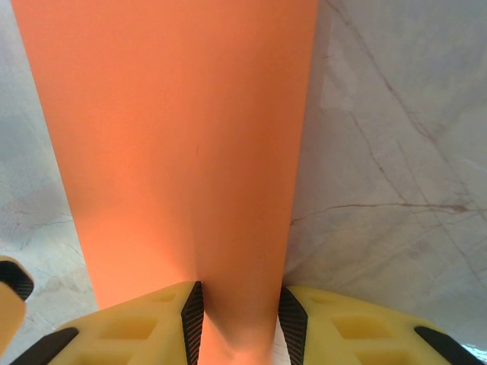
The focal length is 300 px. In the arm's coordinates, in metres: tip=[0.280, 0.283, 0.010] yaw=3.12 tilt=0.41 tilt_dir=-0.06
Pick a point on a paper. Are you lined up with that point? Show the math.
Paper: pixel (183, 137)
Where the gripper would land: (244, 296)
Offset right in the image ≈ -0.018 m
Offset up in the image ≈ 0.049 m
Image right, in the arm's axes = (cos(yaw), sin(yaw)) = (cos(3.12), sin(3.12)) = (-1.000, 0.022)
Image up, in the arm's axes = (-sin(yaw), cos(yaw)) = (-0.022, -1.000)
Move = offset right · image right + offset up · image up = -0.018 · (-1.000, 0.022) + 0.049 · (-0.022, -1.000) = (0.017, -0.049) m
Target = tip + move = (0.280, 0.283) + (0.017, -0.049) = (0.297, 0.234) m
Length of the move = √(0.017² + (-0.049)²) = 0.052 m
Lined up (within 0.02 m)? 0.052 ≥ 0.02, so no
